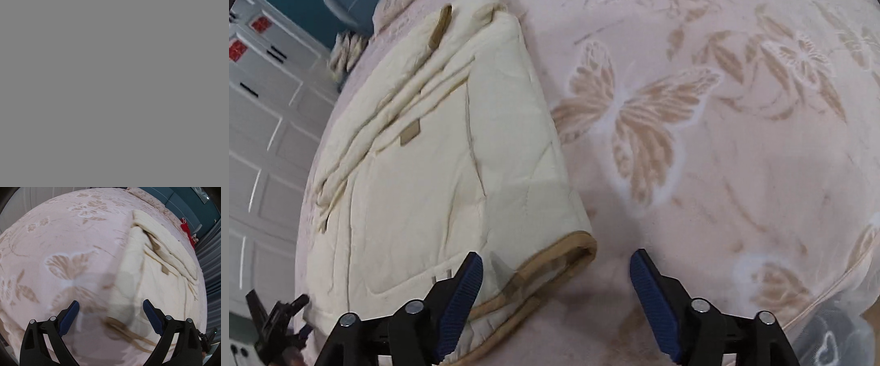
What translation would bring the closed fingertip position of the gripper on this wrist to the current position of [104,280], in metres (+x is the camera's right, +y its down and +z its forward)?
(-0.011, -0.027, 0.018)

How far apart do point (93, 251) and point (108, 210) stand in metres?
0.242

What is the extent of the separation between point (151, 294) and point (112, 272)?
0.279ft

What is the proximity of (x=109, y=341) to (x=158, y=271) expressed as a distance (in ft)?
0.576

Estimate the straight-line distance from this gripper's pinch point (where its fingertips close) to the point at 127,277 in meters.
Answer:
0.042

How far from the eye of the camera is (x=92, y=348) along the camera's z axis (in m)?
0.098

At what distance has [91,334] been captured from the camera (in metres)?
0.106

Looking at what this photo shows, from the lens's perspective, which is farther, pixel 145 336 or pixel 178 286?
pixel 178 286

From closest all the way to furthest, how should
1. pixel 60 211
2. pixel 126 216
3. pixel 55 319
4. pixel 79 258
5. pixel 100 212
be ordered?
pixel 55 319 → pixel 79 258 → pixel 60 211 → pixel 100 212 → pixel 126 216

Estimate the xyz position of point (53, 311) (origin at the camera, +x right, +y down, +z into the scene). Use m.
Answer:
(-0.083, 0.051, 0.096)

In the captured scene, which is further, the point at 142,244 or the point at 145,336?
the point at 142,244

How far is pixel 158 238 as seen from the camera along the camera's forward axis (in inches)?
8.28

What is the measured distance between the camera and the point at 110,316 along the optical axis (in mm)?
105

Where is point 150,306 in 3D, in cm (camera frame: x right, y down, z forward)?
(4.9, 3.7, 9.2)

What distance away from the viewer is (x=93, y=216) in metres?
0.212

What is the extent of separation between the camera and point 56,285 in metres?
0.113

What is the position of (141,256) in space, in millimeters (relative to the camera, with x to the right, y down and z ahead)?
(67, -44, 171)

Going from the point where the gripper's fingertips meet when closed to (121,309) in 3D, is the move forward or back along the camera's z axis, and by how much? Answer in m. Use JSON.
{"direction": "back", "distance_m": 0.020}

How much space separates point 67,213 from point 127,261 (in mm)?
234

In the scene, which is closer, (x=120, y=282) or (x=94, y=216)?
(x=120, y=282)

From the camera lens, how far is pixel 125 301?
0.381 feet

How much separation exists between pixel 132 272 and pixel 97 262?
6.6 centimetres

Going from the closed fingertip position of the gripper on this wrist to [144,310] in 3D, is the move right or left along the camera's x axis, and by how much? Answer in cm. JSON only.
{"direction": "right", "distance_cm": 4.9}

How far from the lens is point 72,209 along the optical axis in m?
0.198

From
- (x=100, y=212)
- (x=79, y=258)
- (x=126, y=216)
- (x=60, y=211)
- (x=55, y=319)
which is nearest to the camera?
(x=55, y=319)

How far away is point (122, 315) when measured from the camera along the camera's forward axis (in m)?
0.109

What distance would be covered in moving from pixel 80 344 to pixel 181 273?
1.177 ft
